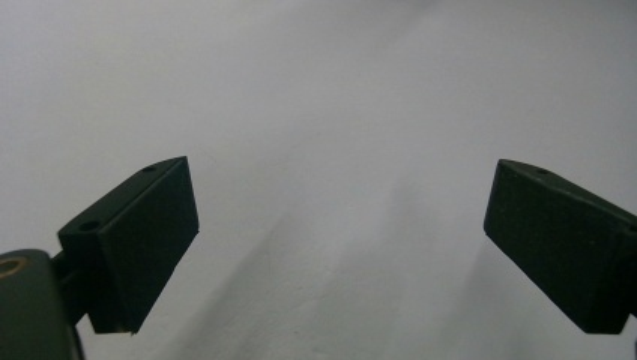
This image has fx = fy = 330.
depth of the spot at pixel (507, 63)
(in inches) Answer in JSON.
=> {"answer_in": 7.6}
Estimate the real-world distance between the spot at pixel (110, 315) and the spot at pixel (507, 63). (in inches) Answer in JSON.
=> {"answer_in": 8.7}
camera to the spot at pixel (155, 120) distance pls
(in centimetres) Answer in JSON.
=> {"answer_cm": 16.9}
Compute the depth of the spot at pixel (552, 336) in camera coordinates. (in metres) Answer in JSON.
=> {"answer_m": 0.109}
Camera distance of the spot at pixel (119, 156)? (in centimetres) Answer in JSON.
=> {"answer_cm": 15.6}
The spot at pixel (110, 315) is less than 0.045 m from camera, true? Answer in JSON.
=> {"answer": false}
